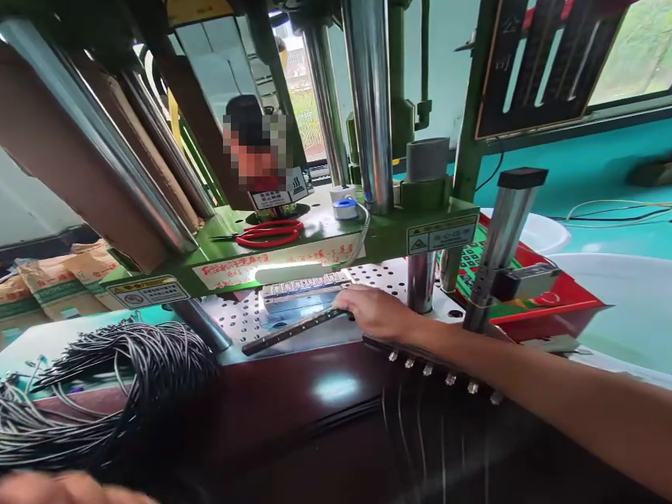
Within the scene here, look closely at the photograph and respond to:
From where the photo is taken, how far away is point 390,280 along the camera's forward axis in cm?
55.1

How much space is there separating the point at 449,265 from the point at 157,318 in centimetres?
64.7

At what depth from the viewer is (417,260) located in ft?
1.276

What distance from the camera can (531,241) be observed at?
120.7 cm

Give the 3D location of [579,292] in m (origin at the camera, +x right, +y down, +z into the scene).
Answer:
(0.413, 0.094, 0.519)

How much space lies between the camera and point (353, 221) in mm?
332

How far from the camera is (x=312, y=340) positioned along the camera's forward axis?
0.421 m

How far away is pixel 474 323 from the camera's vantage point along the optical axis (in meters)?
0.388

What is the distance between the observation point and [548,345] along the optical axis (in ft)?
1.685

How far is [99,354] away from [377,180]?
0.644m

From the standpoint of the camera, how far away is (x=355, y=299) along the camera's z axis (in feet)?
1.164

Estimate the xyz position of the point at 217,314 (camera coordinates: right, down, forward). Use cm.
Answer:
(-24.8, 17.3, 49.4)

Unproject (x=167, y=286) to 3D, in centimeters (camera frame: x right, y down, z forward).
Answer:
(-20.3, 5.6, 27.4)

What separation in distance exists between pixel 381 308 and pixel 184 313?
0.289 meters

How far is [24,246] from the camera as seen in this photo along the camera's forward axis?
1.458m
